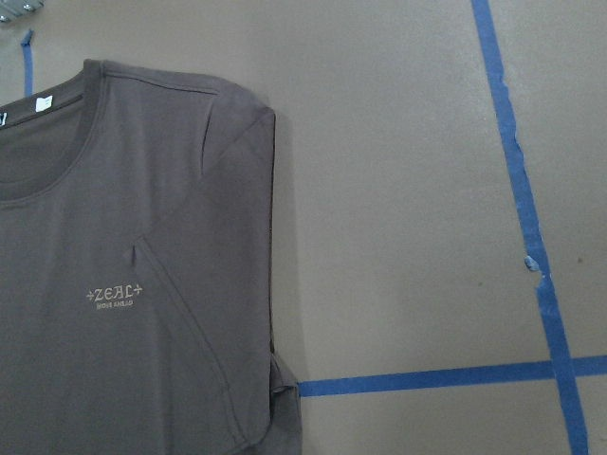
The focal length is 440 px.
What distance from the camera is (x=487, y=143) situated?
0.904ft

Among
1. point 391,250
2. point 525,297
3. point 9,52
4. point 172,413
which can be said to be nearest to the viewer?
point 525,297

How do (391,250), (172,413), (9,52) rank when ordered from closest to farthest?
(391,250) → (172,413) → (9,52)

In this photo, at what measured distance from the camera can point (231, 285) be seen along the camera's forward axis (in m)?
0.32

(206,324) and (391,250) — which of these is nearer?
(391,250)

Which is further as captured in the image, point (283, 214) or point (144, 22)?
point (144, 22)

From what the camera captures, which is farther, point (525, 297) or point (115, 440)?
point (115, 440)

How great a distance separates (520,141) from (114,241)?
1.012 ft

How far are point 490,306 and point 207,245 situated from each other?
0.20 m

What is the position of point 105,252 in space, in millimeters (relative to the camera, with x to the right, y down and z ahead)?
(-163, 22, 360)

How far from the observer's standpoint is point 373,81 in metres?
0.31

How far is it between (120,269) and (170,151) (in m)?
0.10

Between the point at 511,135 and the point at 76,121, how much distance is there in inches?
14.06

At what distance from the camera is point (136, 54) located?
0.38m

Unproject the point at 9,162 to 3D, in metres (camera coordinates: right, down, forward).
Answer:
(-0.279, -0.060, 0.413)

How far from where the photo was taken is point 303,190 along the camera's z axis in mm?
313

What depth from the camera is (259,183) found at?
1.057 feet

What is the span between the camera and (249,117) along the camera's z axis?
33.2 centimetres

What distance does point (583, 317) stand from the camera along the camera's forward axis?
24.5 centimetres

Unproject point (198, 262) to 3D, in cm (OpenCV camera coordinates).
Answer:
(-8.0, 2.7, 33.0)

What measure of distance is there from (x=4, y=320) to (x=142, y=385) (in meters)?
0.16

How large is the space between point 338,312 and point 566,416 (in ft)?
0.46

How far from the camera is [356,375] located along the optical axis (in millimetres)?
280
